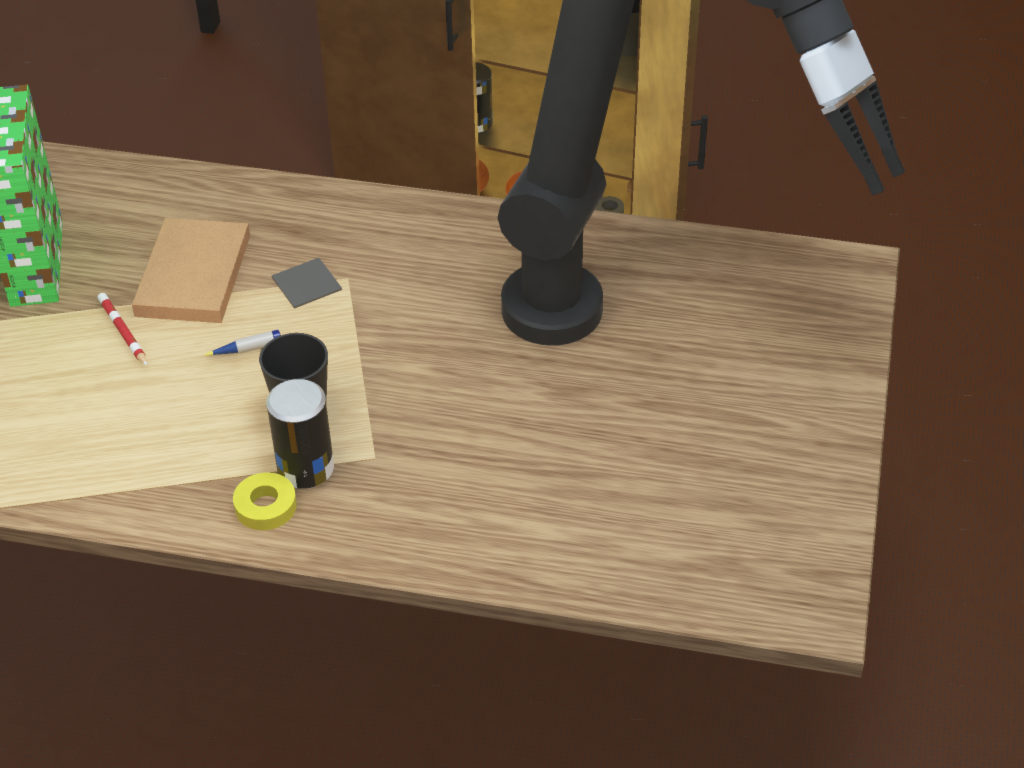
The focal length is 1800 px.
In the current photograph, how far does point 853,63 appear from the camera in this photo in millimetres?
1907

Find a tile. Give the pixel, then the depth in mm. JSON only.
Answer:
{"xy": [306, 282], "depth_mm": 2315}

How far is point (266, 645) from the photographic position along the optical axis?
2.829 m

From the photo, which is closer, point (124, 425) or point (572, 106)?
point (572, 106)

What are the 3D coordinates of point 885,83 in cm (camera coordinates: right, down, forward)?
(79.6, -64.0, 382.5)

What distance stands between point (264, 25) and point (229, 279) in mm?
1846

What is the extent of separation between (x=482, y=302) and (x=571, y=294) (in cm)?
13.5

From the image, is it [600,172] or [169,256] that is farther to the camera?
[169,256]

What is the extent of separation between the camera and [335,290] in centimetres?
230.4

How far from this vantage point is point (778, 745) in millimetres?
2690

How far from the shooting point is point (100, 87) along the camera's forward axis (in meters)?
3.852

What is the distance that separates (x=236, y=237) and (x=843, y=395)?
0.808 meters

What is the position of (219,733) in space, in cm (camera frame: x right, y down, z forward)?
(-44.3, 52.9, 271.7)

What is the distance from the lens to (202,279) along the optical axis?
2.293 meters

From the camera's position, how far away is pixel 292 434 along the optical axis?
6.574 feet

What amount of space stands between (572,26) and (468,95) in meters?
1.382

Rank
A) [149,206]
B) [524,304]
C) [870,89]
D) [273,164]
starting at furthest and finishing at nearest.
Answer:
[273,164]
[149,206]
[524,304]
[870,89]

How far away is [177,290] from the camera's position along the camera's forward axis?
2279mm
